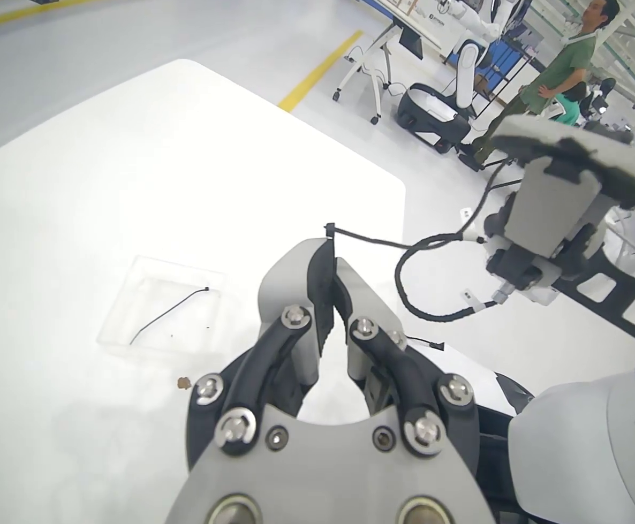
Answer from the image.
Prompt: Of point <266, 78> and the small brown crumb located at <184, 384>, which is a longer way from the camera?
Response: point <266, 78>

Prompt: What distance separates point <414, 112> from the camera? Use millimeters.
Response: ~2377 mm

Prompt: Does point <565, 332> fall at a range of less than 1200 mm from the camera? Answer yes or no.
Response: no

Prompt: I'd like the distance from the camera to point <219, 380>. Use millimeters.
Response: ~77 mm

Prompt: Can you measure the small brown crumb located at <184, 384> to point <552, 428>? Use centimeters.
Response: ~47.6 cm

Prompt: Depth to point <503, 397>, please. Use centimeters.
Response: ~71.5 cm

